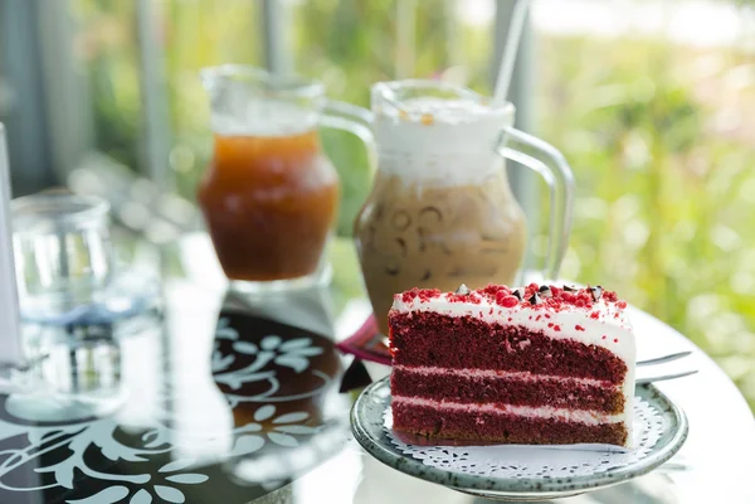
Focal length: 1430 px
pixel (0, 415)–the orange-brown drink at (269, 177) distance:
0.25 m
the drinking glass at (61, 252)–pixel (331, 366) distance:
0.19 m
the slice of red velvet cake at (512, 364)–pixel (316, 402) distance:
0.13 m
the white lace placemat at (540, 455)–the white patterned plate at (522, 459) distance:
0.01 m
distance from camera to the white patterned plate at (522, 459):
0.70 m
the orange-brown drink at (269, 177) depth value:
0.95 m
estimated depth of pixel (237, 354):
0.88 m
